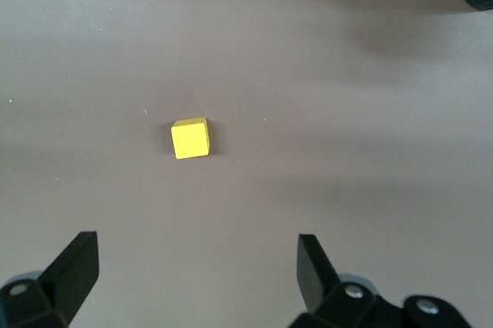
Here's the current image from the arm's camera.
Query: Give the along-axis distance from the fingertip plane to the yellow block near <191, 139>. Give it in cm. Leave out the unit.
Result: 33.8
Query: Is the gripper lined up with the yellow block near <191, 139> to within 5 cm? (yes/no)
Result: yes
